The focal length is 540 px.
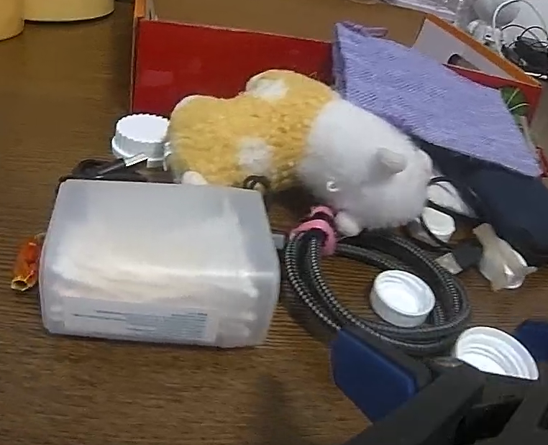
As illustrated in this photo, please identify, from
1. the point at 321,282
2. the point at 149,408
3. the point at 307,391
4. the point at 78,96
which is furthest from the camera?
the point at 78,96

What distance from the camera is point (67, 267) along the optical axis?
170 millimetres

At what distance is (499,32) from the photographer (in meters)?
0.809

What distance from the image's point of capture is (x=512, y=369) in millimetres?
205

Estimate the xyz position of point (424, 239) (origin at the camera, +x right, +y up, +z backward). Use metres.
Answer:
(0.083, -0.010, -0.287)

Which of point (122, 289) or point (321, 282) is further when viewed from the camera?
point (321, 282)

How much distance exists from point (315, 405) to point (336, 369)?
0.185ft

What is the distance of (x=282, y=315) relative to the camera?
0.228 m

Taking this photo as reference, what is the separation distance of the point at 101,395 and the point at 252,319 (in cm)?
6.0

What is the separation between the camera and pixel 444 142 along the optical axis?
30.0 centimetres

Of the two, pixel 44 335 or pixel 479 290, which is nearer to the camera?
pixel 44 335

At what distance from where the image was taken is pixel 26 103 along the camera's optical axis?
343 mm

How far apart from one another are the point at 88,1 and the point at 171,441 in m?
0.497

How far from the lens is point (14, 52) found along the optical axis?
16.72 inches

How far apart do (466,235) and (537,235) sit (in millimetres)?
45

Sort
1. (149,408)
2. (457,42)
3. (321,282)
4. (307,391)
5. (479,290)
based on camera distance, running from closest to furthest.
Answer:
1. (149,408)
2. (307,391)
3. (321,282)
4. (479,290)
5. (457,42)

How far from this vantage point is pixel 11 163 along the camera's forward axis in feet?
0.912

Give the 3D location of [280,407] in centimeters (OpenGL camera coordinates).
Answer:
(0.4, -6.7, -18.8)

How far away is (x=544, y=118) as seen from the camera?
1.927 ft

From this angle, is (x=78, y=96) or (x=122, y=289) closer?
(x=122, y=289)

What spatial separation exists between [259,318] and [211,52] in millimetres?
202

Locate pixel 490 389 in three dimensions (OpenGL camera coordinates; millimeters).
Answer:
(44, -32, -96)
